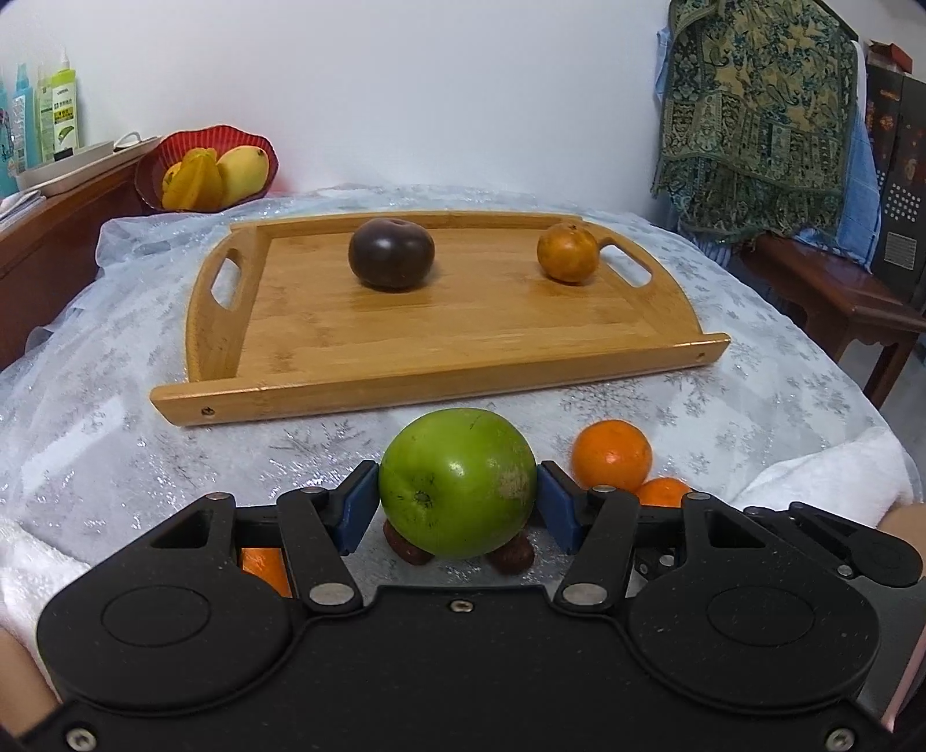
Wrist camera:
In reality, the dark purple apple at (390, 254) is 6 cm wide.
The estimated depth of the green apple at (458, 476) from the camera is 12 cm.
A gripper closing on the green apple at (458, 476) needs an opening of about 5 cm.
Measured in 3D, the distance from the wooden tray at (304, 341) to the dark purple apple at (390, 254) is 9 cm.
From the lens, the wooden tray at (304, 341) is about 26 cm away.
